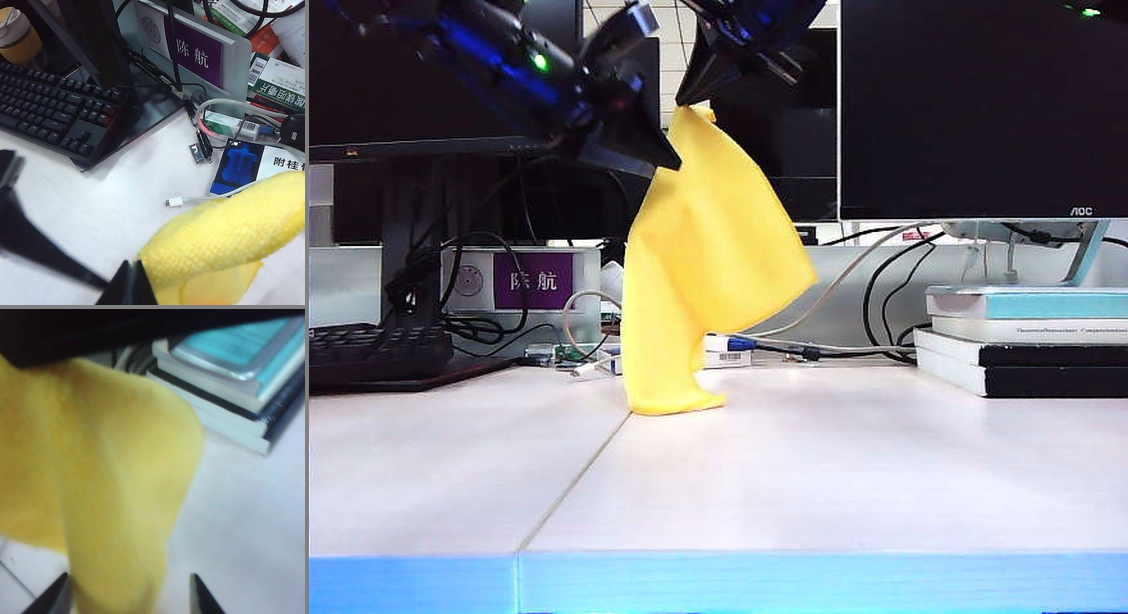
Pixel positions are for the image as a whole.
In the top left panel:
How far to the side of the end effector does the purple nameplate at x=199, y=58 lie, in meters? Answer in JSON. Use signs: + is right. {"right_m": 0.060}
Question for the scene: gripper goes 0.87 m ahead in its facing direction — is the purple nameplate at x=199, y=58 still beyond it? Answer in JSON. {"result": false}
